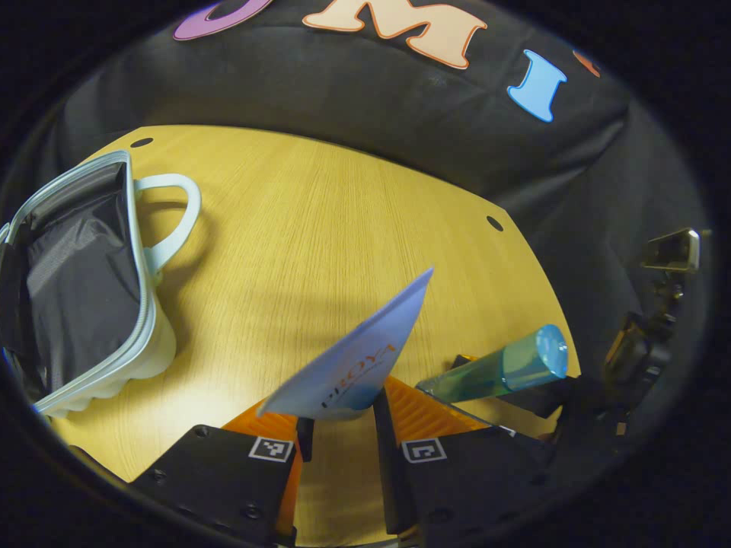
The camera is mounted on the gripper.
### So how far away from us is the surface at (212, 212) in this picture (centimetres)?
23.9 centimetres.

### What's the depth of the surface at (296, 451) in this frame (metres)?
0.061 metres.

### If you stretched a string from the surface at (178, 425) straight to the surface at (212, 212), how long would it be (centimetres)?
25.4 centimetres.

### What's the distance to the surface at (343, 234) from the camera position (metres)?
0.293 metres.

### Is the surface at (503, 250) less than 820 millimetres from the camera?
Yes.

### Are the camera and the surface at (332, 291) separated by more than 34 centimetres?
No.

